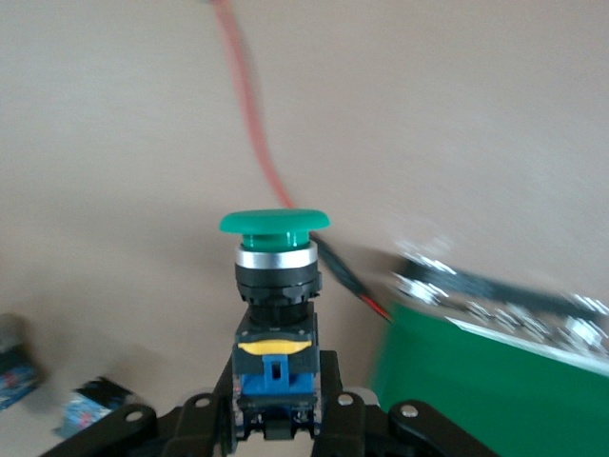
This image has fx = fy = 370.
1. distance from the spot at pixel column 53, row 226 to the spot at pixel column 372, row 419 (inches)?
I get 12.0 in.
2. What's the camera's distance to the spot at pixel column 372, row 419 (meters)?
The spot at pixel column 372, row 419 sits about 0.114 m away.
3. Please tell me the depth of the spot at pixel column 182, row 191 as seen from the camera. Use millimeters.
283 mm from the camera.
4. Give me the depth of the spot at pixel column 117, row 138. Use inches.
I'd say 11.4 in.
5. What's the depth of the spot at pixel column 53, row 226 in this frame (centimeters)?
Around 30.2 cm.
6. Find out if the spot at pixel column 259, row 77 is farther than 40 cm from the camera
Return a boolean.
false
